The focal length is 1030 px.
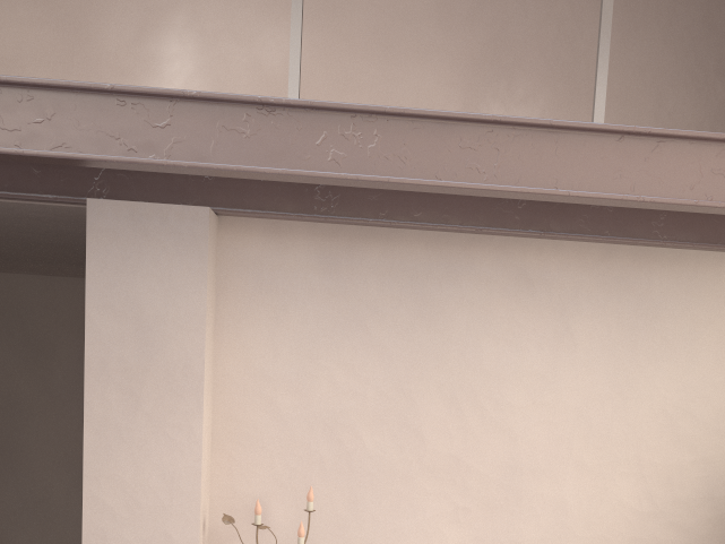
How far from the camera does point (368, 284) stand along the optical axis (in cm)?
376

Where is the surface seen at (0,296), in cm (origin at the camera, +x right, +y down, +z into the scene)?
(-207, 17, 621)

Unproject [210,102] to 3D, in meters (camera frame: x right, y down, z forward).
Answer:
(-0.42, -0.45, 3.11)

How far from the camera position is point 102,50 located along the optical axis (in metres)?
5.75

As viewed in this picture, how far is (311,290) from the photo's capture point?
12.3 feet

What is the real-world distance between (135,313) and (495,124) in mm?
1351

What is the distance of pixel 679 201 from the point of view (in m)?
3.03

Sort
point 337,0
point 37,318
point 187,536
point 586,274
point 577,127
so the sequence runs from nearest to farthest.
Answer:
point 577,127 < point 187,536 < point 586,274 < point 337,0 < point 37,318

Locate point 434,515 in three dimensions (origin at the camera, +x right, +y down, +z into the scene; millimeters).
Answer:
(258, 864, 3654)

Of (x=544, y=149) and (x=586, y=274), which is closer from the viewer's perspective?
(x=544, y=149)

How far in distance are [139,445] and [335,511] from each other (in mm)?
722

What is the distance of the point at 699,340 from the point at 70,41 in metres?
3.62

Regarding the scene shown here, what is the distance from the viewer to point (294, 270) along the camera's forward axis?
377cm

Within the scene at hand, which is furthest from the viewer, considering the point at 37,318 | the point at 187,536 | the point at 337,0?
the point at 37,318

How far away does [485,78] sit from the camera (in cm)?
571

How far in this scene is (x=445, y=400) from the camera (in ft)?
12.2

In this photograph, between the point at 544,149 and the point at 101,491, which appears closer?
the point at 544,149

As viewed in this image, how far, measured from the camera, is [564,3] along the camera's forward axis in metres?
5.75

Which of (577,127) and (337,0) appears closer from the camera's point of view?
(577,127)

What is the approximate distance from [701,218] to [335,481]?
1.61 m

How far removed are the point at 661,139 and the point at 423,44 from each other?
280cm

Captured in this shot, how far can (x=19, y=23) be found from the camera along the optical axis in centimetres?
577

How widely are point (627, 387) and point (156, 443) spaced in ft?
5.52
